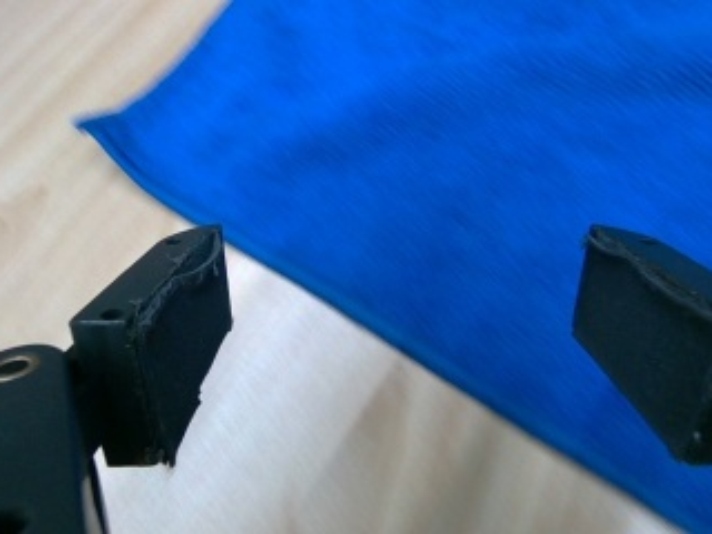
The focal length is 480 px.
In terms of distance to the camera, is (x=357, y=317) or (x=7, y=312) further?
(x=7, y=312)

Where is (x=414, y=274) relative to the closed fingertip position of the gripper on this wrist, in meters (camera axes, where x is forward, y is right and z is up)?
(0.039, 0.005, 0.000)

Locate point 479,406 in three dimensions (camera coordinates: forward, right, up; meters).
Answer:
(0.131, 0.034, -0.038)

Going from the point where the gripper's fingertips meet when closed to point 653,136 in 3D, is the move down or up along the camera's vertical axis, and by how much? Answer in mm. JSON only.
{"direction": "up", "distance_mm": 44}

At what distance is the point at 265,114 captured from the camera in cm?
19.0

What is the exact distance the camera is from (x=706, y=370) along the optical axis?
0.224ft

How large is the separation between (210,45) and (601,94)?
0.532ft

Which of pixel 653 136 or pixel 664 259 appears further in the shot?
pixel 653 136

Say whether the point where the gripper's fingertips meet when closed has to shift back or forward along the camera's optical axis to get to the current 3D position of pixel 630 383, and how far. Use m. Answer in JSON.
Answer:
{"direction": "back", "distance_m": 0.026}

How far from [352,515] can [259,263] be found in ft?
0.272

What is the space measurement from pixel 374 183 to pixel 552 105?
6.7 cm

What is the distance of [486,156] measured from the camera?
0.161 meters

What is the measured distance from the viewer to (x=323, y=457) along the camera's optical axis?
0.443ft

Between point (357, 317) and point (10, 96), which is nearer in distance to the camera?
point (357, 317)

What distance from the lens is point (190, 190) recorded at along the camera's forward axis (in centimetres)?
18.3

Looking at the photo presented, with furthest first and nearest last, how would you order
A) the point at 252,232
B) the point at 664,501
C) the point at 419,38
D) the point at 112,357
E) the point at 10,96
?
1. the point at 10,96
2. the point at 419,38
3. the point at 252,232
4. the point at 664,501
5. the point at 112,357

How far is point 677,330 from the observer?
0.241ft

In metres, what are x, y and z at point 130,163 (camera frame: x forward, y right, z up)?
(0.193, -0.089, 0.041)

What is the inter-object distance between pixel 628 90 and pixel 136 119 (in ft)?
0.623

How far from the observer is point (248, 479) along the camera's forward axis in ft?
0.450

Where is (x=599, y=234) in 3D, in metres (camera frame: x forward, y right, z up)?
(0.093, 0.048, 0.006)

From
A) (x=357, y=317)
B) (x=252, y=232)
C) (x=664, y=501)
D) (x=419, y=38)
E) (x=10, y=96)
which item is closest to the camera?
(x=664, y=501)

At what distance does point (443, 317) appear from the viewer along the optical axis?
0.468ft

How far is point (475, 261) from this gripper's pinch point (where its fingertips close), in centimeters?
4.3

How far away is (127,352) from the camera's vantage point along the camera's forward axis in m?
0.070

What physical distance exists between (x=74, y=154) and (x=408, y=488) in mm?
188

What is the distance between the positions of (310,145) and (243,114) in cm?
3.5
